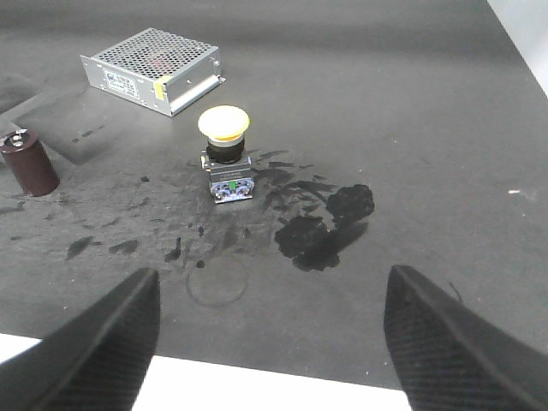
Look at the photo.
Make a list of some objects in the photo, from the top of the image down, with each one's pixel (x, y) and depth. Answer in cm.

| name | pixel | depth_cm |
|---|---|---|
| silver metal power supply | [156, 69] | 45.6 |
| dark brown cylinder | [22, 151] | 33.8 |

